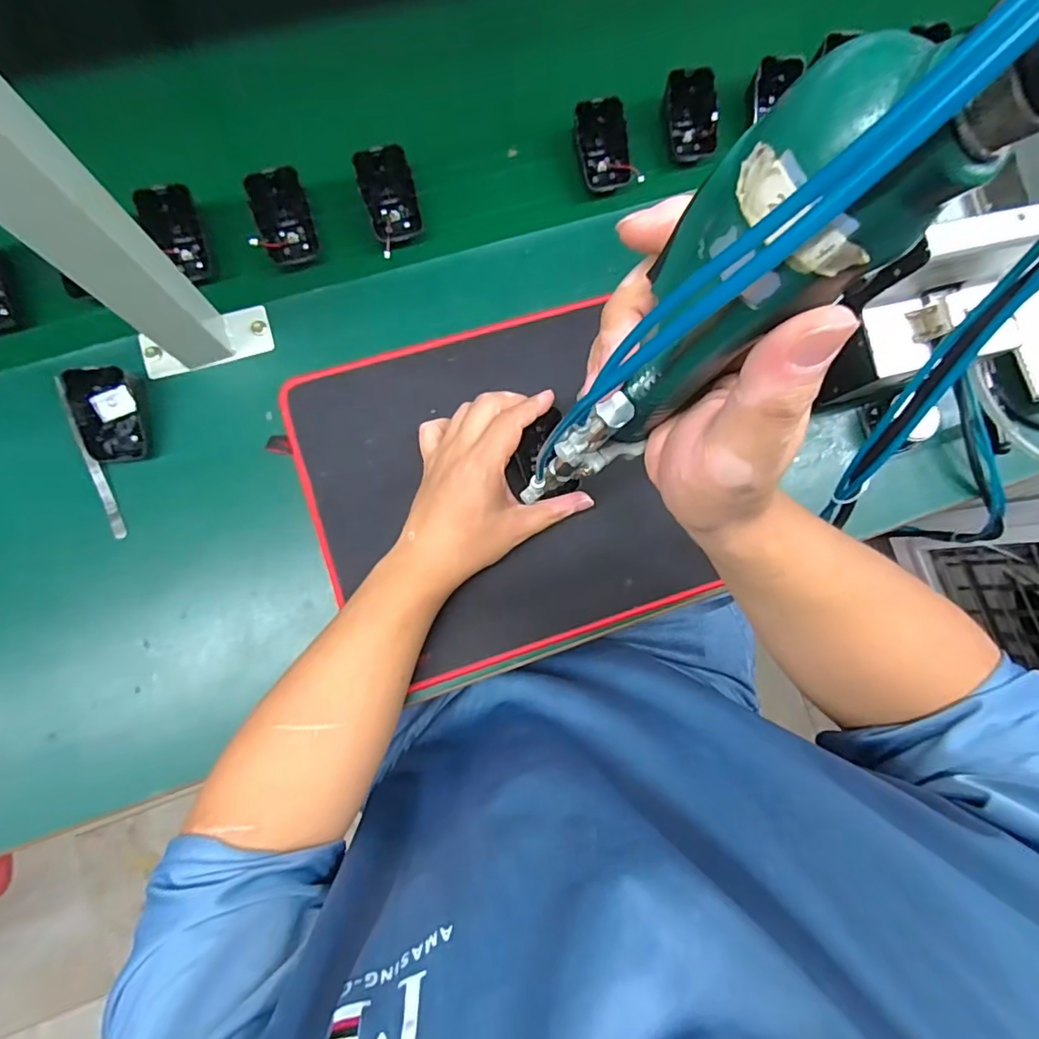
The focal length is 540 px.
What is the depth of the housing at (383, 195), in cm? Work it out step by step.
Edge pixels: (374, 147), (404, 245)
Real size ≈ 8.6 cm
Size in the image = √((404 - 374)² + (245 - 147)²) = 102 px
Depth = focal length × real size / size in the image = 540 × 8.6 / 102 = 45.5 cm
